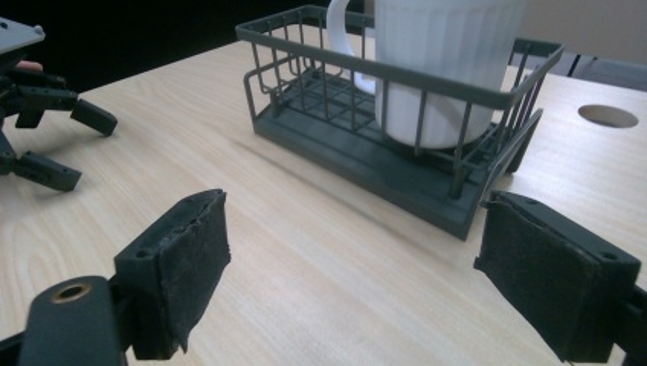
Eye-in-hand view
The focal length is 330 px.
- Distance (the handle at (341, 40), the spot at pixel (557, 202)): 20.3 centimeters.
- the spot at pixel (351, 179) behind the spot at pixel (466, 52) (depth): 9.7 centimeters.
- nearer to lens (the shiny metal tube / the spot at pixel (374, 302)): Not visible.
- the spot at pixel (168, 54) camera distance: 103.0 centimeters.
